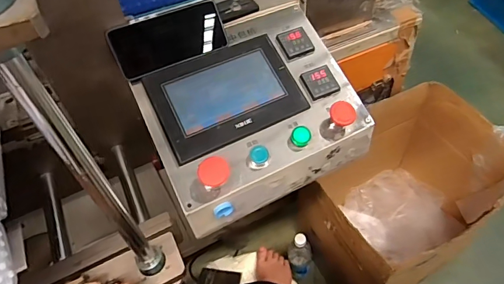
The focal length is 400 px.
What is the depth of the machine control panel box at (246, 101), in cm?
62.5
